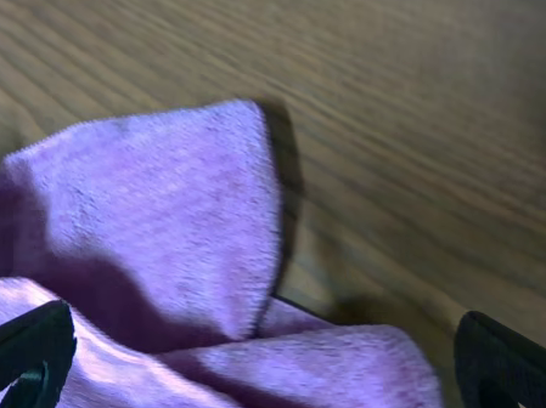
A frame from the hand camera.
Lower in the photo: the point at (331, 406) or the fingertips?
In the photo, the point at (331, 406) appears lower than the fingertips.
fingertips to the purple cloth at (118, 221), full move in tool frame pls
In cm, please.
You'd move 7.6 centimetres left, 2.8 centimetres down and 10.9 centimetres forward.
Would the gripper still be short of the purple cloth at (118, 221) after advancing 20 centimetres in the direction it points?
no
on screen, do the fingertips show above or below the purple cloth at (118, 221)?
In the camera image, the fingertips are below the purple cloth at (118, 221).
